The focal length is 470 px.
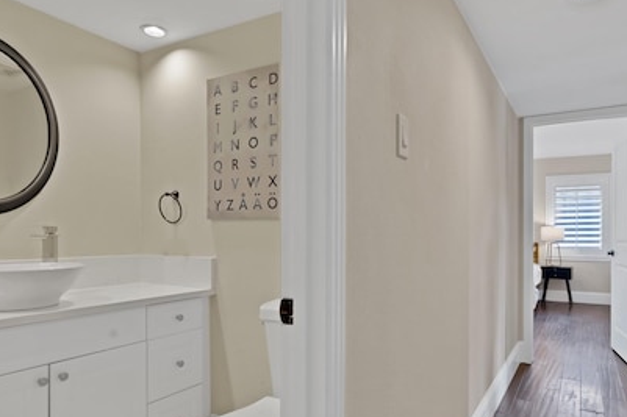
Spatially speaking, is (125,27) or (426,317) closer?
(426,317)

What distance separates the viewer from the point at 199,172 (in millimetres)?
2708

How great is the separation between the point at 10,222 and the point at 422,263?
6.49 feet

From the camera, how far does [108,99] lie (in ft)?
9.24

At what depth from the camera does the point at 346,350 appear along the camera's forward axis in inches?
42.9

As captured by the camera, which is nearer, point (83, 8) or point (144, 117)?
point (83, 8)

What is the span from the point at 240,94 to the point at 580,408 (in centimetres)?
277

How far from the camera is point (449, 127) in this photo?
1961mm

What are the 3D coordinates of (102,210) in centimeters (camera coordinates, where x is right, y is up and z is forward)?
(-119, -2, 274)

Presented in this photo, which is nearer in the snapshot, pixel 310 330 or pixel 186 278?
pixel 310 330

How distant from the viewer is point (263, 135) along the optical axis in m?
2.50

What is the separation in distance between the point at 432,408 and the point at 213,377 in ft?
4.40

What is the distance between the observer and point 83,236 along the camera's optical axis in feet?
8.65

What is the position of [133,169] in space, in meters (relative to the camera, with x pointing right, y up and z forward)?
(-1.07, 0.22, 2.92)

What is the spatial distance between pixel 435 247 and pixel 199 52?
1.83 m

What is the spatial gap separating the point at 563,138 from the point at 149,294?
214 inches

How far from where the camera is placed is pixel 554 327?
17.1 feet

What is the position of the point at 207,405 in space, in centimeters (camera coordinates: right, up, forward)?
(-57, -107, 250)

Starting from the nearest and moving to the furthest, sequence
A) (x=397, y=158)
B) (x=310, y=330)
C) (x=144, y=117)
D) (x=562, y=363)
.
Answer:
1. (x=310, y=330)
2. (x=397, y=158)
3. (x=144, y=117)
4. (x=562, y=363)

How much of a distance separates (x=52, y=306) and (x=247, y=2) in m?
1.67

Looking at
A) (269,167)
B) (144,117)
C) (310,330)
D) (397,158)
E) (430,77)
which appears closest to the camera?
(310,330)

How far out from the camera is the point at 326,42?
1075mm

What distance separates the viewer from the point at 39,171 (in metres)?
2.48
